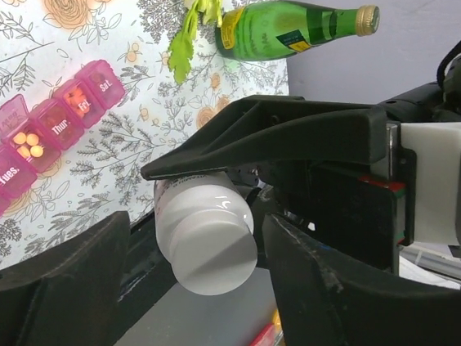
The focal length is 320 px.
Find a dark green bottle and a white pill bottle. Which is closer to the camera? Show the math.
Dark green bottle: pixel (275, 29), depth: about 36.2 cm
White pill bottle: pixel (203, 217), depth: about 13.8 cm
Compare the depths: 13.8 < 36.2
Closer: white pill bottle
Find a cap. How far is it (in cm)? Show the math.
Pixel: (213, 252)
Edges: (171, 263), (254, 240)
Apparent span = sqrt((254 - 171)^2 + (263 - 240)^2) = 86 px
Real span: about 3.8 cm
Distance from the camera = focal length * real span / apparent span = 320 * 3.8 / 86 = 14.1 cm
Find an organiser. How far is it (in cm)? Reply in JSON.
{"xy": [4, 171], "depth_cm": 24.5}
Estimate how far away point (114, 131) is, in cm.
33.8
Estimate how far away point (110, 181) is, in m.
0.35
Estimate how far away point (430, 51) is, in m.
0.46
